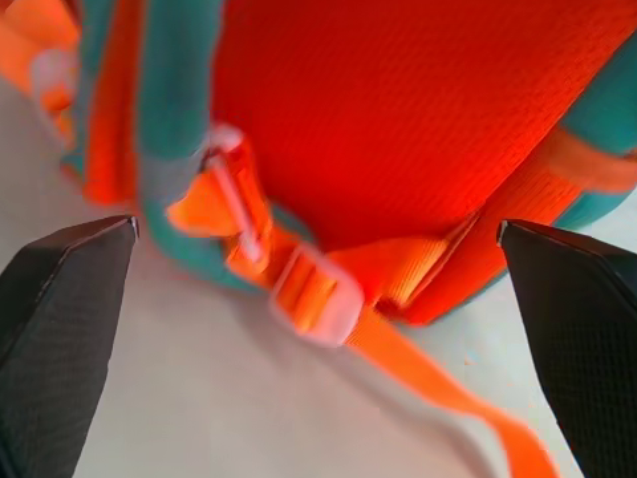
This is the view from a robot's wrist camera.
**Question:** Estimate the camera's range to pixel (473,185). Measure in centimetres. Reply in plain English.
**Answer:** Around 13.8 cm.

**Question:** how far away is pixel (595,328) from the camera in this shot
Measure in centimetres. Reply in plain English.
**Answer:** About 7.4 cm from the camera.

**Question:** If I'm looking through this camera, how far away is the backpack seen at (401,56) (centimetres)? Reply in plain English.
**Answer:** Roughly 12.2 cm from the viewpoint.

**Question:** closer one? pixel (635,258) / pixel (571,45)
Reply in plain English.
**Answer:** Pixel (635,258) is nearer.

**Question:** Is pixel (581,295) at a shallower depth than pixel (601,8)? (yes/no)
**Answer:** Yes.

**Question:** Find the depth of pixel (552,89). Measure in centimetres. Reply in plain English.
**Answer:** That's 11.9 cm.

